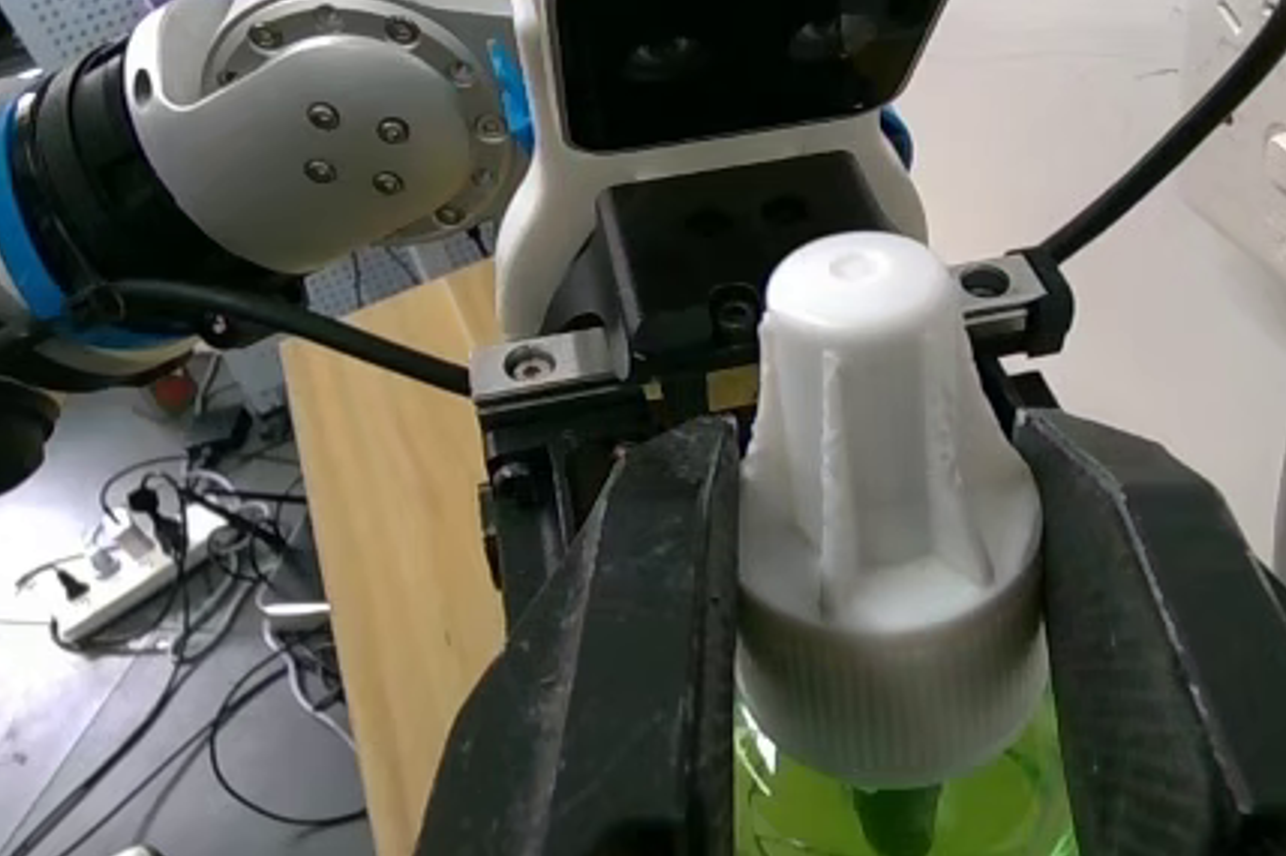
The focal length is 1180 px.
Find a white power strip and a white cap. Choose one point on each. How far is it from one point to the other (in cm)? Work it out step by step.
White power strip: pixel (130, 566), depth ≈ 136.1 cm
White cap: pixel (890, 512), depth ≈ 8.5 cm
Difference in the image plane ≈ 81.1 cm
Depth difference = 136.1 − 8.5 = 127.6 cm
Straight-line distance = √(difference in the image plane² + depth difference²) = √(81.1² + 127.6²) = 151.2 cm
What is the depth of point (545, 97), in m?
0.143
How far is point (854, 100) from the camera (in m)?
0.141
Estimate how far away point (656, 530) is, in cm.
7.7
